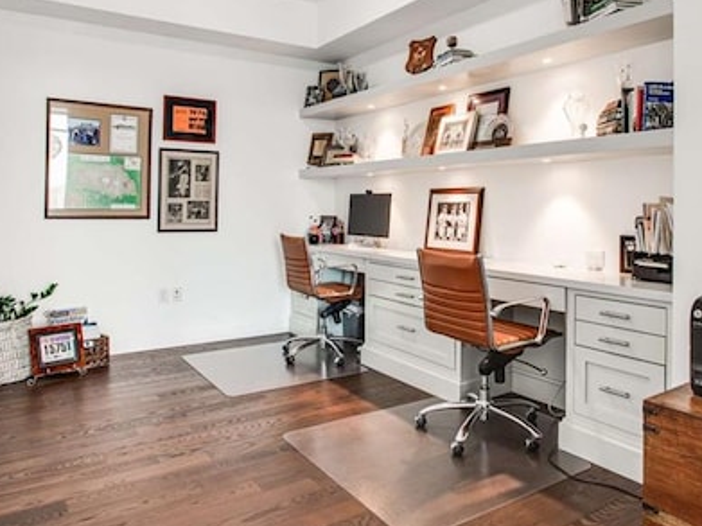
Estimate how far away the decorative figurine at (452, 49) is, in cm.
383.8
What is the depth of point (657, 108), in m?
2.69
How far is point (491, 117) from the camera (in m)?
3.79
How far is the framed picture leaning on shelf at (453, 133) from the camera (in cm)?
400.4
